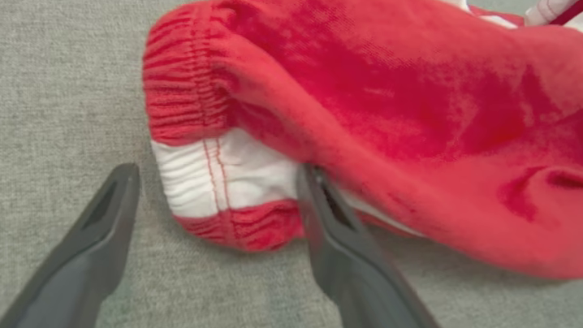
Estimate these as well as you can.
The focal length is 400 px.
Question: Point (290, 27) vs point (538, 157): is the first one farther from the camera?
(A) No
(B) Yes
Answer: (A) No

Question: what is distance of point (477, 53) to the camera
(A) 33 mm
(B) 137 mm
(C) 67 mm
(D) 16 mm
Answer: (B) 137 mm

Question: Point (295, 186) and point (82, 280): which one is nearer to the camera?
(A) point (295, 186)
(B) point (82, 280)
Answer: (B) point (82, 280)

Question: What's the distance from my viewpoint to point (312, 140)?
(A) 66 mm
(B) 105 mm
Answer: (B) 105 mm

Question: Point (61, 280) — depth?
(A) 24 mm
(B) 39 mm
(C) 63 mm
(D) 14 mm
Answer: (C) 63 mm

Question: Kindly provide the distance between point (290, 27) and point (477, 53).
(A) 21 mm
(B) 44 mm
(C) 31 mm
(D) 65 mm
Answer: (D) 65 mm

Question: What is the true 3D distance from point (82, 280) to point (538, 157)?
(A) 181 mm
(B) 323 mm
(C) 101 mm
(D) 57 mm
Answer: (A) 181 mm

